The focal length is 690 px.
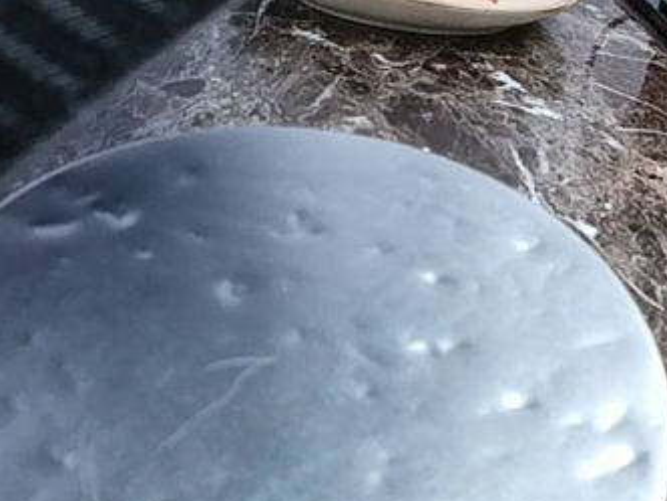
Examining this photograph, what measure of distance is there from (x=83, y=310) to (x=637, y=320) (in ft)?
0.200

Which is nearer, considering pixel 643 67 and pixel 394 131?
pixel 394 131

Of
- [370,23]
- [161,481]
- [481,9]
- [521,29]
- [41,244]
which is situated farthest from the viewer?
[521,29]

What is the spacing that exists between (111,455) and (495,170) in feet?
0.631

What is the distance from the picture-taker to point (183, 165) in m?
0.090

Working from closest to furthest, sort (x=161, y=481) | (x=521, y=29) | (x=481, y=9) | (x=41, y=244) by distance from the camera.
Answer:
(x=161, y=481)
(x=41, y=244)
(x=481, y=9)
(x=521, y=29)

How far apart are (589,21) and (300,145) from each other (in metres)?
0.336

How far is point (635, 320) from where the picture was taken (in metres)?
0.074

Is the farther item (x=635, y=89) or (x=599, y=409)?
(x=635, y=89)

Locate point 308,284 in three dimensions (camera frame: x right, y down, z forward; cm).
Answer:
(-0.3, 0.4, 7.4)

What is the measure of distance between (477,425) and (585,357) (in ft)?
0.053

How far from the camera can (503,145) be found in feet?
0.789

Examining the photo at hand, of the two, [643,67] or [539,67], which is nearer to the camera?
[539,67]

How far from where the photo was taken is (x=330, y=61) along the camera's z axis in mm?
285

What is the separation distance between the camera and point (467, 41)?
0.320 meters

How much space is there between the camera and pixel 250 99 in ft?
0.825

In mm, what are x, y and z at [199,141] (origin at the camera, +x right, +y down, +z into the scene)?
(-19, -15, 95)

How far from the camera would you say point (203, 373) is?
63 millimetres

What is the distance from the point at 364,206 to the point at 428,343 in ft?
0.078

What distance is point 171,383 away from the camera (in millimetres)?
62

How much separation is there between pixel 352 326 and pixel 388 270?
10mm

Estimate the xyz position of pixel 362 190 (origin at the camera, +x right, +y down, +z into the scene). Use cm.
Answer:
(0.4, -0.8, 8.9)

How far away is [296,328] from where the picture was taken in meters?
0.069
